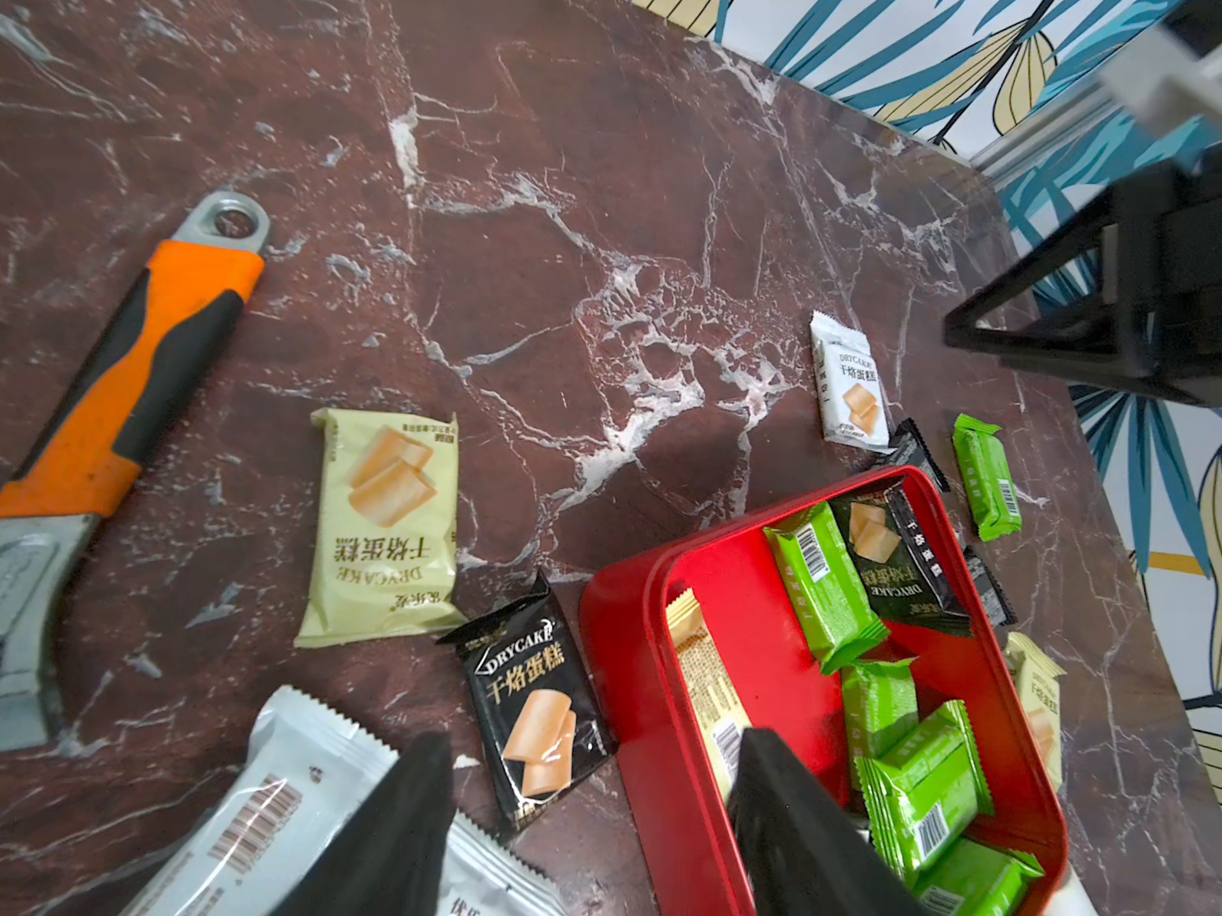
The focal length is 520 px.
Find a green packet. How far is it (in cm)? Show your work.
Pixel: (843, 628)
Edge pixels: (790, 516), (857, 657)
Size in the image = √((857 − 790)² + (657 − 516)²) = 156 px
Actual size ≈ 7.7 cm
Depth = focal length × actual size / size in the image = 520 × 7.7 / 156 = 25.7 cm
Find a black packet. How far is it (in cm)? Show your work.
Pixel: (515, 647)
Edge pixels: (478, 722), (588, 678)
Size in the image = √((588 − 478)² + (722 − 678)²) = 118 px
Actual size ≈ 4.2 cm
Depth = focal length × actual size / size in the image = 520 × 4.2 / 118 = 18.5 cm
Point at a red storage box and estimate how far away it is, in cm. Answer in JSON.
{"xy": [638, 586], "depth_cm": 18.1}
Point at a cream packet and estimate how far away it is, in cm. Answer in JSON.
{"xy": [388, 491], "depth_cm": 18.1}
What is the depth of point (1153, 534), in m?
0.52
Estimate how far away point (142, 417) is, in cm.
15.6
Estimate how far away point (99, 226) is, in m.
0.18
